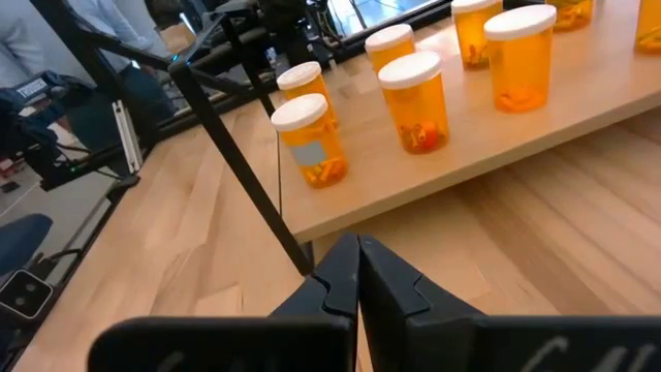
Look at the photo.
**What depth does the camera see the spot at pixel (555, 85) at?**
280 mm.

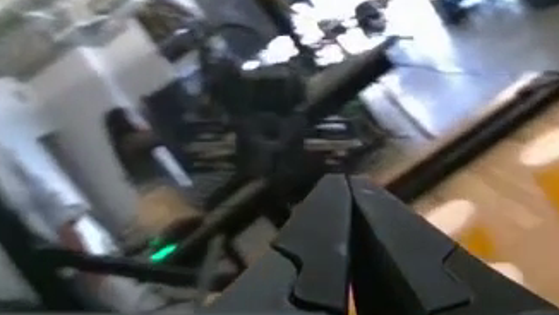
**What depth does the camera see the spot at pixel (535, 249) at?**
409 mm.

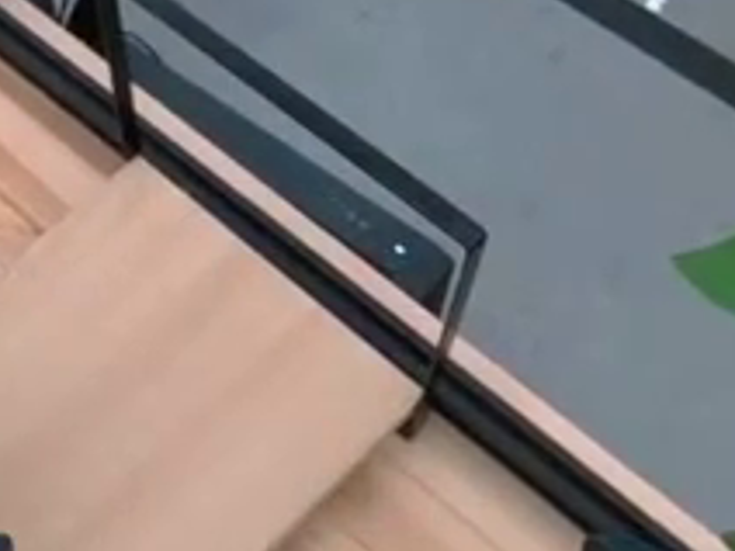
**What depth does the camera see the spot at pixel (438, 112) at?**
1739 mm.

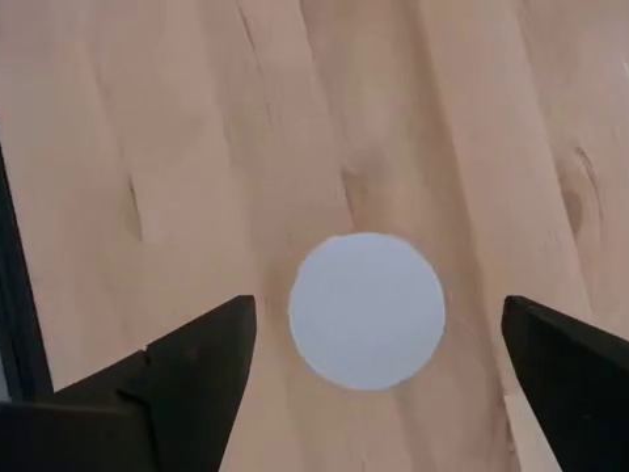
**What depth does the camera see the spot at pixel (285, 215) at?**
191 mm.

